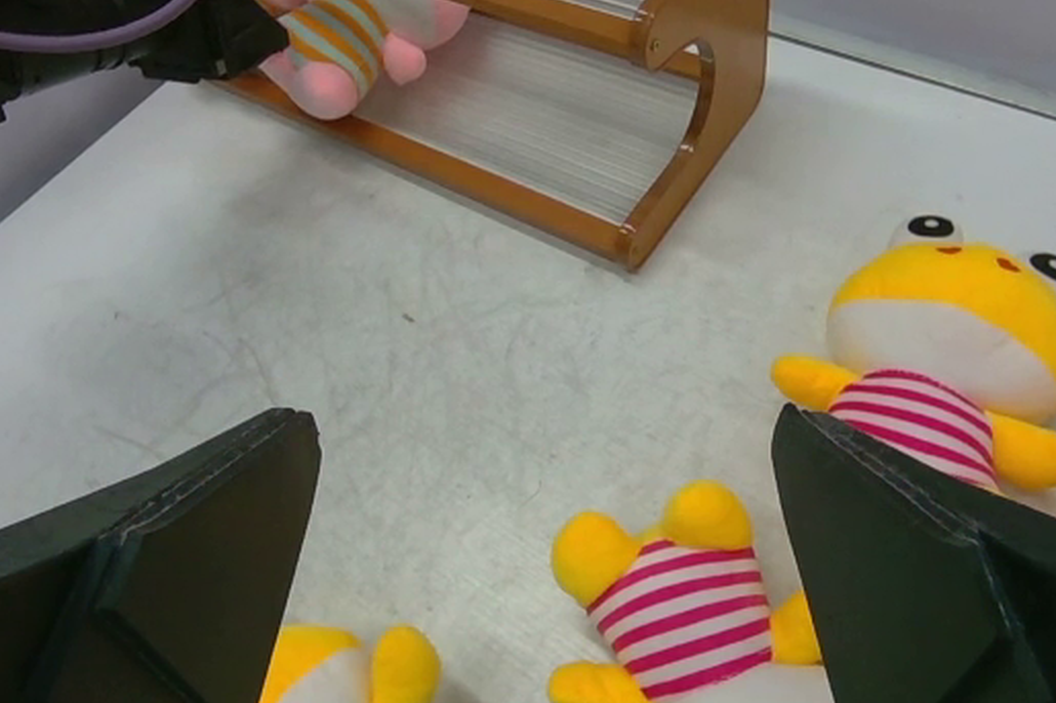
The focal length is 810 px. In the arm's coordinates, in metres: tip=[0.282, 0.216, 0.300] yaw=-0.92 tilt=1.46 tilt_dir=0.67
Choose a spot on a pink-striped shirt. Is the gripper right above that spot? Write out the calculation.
Pink-striped shirt: at (683, 622)
Spot straight below the gripper: (648, 659)
Error right in the image: about 0.016 m
Error up in the image: about 0.014 m
Image right, in the arm's axes = (cos(yaw), sin(yaw)) = (cos(-0.92), sin(-0.92)) = (0.606, -0.796)
Image up, in the arm's axes = (-sin(yaw), cos(yaw)) = (0.796, 0.606)
Move = error right * image right + error up * image up = 0.016 * (0.606, -0.796) + 0.014 * (0.796, 0.606) = (0.021, -0.004) m
Goal = tip + move = (0.282, 0.216) + (0.021, -0.004) = (0.303, 0.212) m
Distance to move = sqrt(0.021^2 + (-0.004)^2) = 0.021 m
Lined up (within 0.02 m)? 0.021 >= 0.02, so no
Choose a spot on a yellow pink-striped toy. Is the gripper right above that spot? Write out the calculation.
Yellow pink-striped toy: at (724, 699)
Spot straight below the gripper: (648, 659)
Error right in the image: about 0.030 m
Error up in the image: about -0.019 m
Image right, in the arm's axes = (cos(yaw), sin(yaw)) = (cos(-0.92), sin(-0.92)) = (0.606, -0.796)
Image up, in the arm's axes = (-sin(yaw), cos(yaw)) = (0.796, 0.606)
Move = error right * image right + error up * image up = 0.030 * (0.606, -0.796) + (-0.019) * (0.796, 0.606) = (0.003, -0.035) m
Goal = tip + move = (0.282, 0.216) + (0.003, -0.035) = (0.285, 0.181) m
Distance to move = sqrt(0.003^2 + (-0.035)^2) = 0.035 m
Lined up (within 0.02 m)? 0.035 >= 0.02, so no
